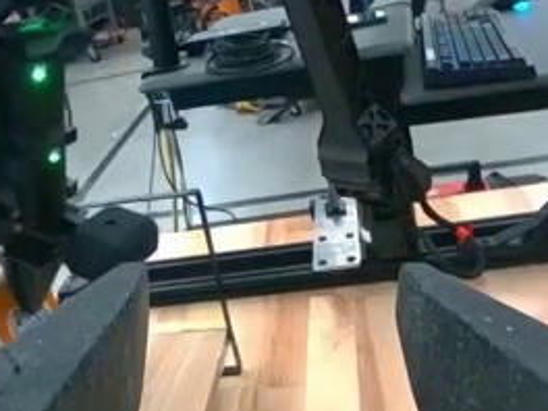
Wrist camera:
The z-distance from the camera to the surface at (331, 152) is 65.6 cm.
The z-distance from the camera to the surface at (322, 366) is 60.0 cm.
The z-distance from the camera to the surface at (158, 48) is 116.2 cm.
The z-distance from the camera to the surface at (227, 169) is 347.1 cm.
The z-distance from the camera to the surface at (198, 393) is 52.5 cm.
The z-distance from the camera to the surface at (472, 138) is 325.7 cm.
